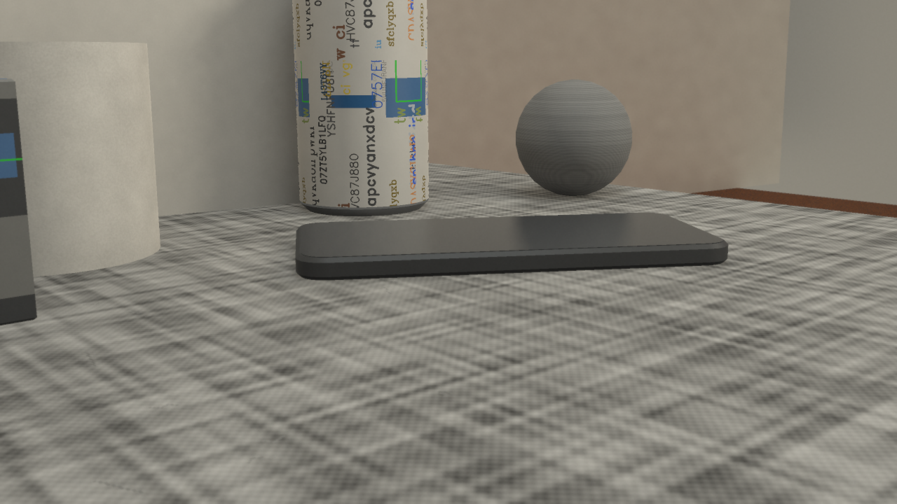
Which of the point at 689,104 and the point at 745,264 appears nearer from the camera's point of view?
the point at 745,264

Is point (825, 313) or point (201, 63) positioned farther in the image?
point (201, 63)

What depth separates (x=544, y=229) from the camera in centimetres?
38.5

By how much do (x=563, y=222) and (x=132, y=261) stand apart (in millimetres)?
171

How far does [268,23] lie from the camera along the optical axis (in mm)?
492

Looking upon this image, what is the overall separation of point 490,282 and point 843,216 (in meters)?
0.218

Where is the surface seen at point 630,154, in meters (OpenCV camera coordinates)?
(0.918, -0.494, 4.898)

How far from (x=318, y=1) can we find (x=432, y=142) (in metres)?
3.807

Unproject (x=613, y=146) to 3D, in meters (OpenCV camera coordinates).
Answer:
(0.086, -0.055, 0.505)

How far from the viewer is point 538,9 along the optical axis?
4.440 m

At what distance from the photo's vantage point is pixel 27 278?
0.283 metres

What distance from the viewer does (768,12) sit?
5.291 m

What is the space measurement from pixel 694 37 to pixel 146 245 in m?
4.964

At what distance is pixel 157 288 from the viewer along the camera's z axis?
326 mm

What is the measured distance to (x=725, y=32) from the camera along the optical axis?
5.133 m

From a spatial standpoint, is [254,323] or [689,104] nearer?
[254,323]

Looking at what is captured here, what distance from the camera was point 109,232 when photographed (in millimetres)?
357
